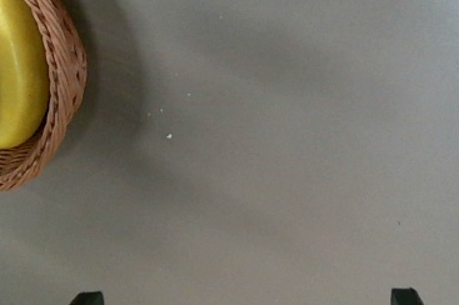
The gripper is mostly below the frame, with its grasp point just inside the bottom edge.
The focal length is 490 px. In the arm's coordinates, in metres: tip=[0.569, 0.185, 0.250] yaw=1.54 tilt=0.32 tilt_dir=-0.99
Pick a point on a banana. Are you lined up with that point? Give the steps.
Banana: pixel (6, 18)
Going straight down, the gripper lands at: (345, 107)
Gap right in the picture: about -0.269 m
Gap up in the picture: about 0.075 m
Picture right, in the arm's axes = (cos(yaw), sin(yaw)) = (cos(1.54), sin(1.54)) = (0.031, 1.000)
Picture up, in the arm's axes = (-sin(yaw), cos(yaw)) = (-1.000, 0.031)
Move = gap right * picture right + gap up * picture up = -0.269 * (0.031, 1.000) + 0.075 * (-1.000, 0.031) = (-0.083, -0.267) m
Target = tip + move = (0.569, 0.185) + (-0.083, -0.267) = (0.486, -0.082) m
Length of the move = sqrt((-0.083)^2 + (-0.267)^2) = 0.280 m
Lined up (within 0.02 m)? 0.280 >= 0.02, so no
